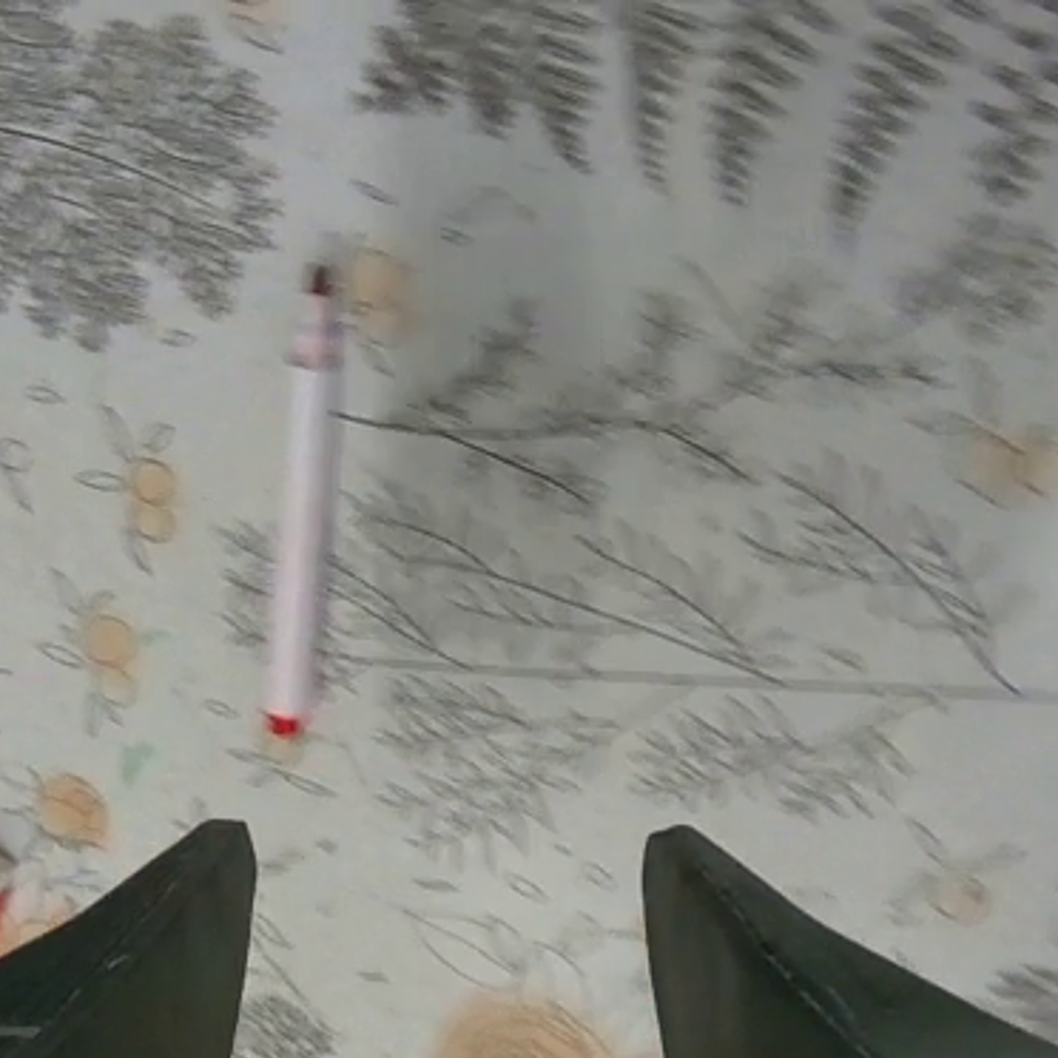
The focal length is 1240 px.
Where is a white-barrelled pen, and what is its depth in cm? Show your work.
Pixel: (311, 482)
Edge pixels: (288, 736), (326, 268)
Size in pixels = √((326 − 288)² + (736 − 268)²) = 470 px
Actual size ≈ 8.7 cm
Distance = focal length × actual size ÷ size in pixels = 1240 × 8.7 ÷ 470 = 23.0 cm
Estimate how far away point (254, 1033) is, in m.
0.28
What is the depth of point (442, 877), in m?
0.25
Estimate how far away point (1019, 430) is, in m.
0.19
